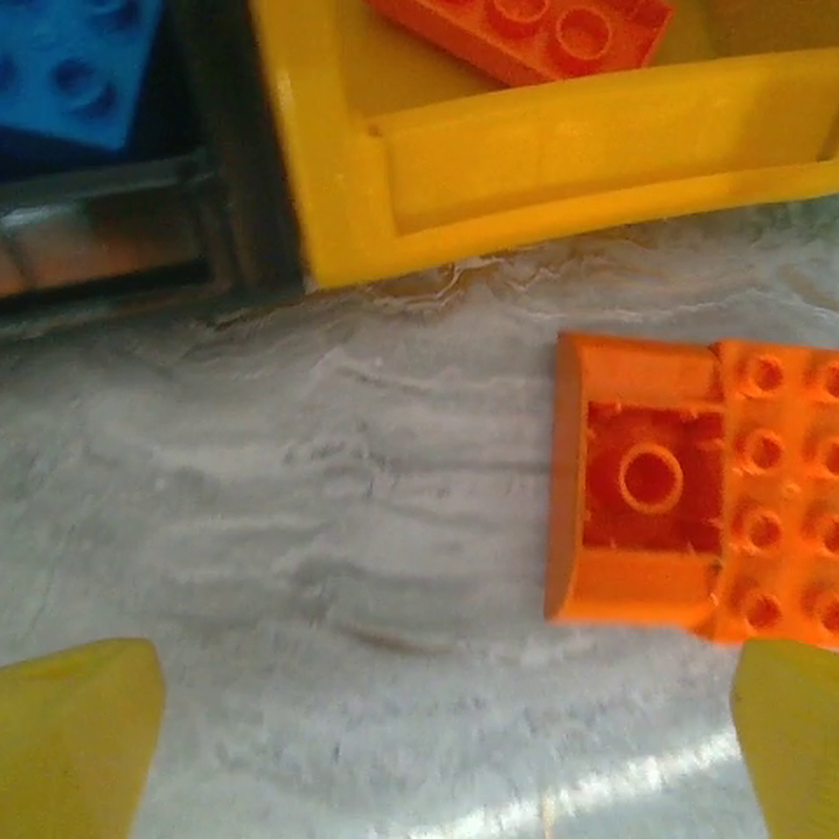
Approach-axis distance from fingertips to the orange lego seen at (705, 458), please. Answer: 5.4cm
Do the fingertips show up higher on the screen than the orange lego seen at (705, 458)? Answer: no
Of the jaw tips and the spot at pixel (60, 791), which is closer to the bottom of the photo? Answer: the spot at pixel (60, 791)
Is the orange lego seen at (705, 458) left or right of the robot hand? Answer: right
